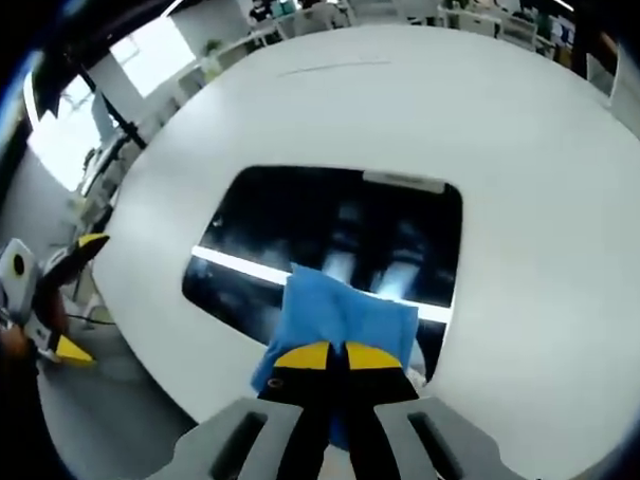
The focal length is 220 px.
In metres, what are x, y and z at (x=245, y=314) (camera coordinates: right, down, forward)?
(-0.056, 0.056, 0.155)

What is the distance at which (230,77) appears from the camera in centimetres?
58.3

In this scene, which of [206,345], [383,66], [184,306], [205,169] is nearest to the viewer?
[206,345]

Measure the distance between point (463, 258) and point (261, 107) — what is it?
0.37m

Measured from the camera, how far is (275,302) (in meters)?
0.15

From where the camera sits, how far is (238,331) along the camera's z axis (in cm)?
15.1

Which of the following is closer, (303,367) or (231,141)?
(303,367)

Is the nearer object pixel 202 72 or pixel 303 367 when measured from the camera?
pixel 303 367

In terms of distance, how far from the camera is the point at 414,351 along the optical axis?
11.1cm

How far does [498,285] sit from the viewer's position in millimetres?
114

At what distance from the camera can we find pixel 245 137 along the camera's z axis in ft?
0.94

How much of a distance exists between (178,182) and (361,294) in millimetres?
329

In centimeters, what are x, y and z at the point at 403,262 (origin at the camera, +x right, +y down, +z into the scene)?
(5.4, 1.5, 13.8)

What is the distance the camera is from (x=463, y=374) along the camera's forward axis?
9.8cm

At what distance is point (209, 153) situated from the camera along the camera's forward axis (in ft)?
0.99

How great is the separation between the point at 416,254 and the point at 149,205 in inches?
15.95

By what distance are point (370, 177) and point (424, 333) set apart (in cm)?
12.8
